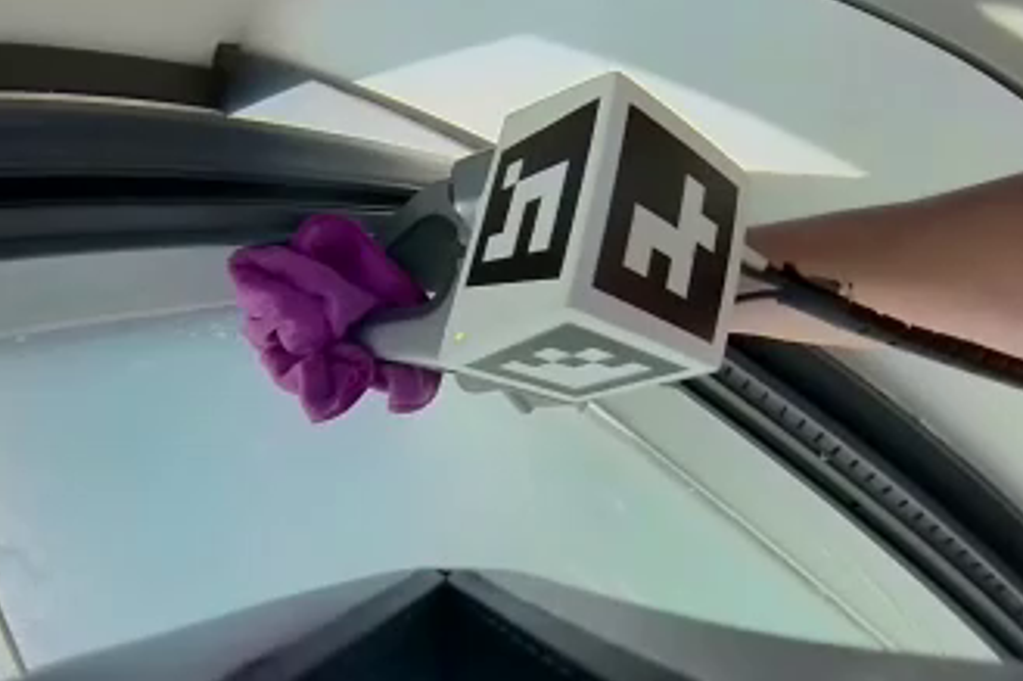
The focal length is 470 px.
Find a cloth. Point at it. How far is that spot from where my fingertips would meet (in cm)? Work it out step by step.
Where the fingertips would meet: at (478, 551), depth ≈ 11.0 cm
Cloth: at (324, 315), depth ≈ 22.8 cm
Ahead = object depth - fingertip depth = 22.8 - 11.0 = 11.8 cm
Right of the fingertips ≈ -6.8 cm
Down from the fingertips ≈ -6.4 cm
Total distance = √(ahead² + right² + down²) = √(11.8² + (-6.8)² + (-6.4)²) = 15.0 cm
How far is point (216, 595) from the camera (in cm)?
14.0
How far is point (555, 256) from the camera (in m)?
0.114
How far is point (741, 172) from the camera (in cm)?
13.6
